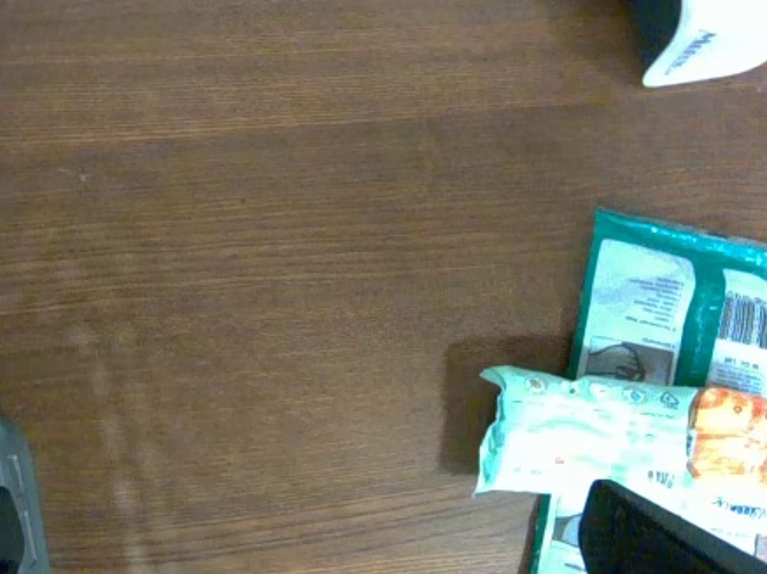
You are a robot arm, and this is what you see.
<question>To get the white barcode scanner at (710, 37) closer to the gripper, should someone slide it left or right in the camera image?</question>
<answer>left</answer>
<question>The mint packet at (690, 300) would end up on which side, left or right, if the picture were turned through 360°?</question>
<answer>right</answer>
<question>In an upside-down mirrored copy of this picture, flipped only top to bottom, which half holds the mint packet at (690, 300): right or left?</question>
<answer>right</answer>
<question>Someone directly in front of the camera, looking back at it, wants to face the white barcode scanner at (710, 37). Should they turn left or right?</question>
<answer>left</answer>
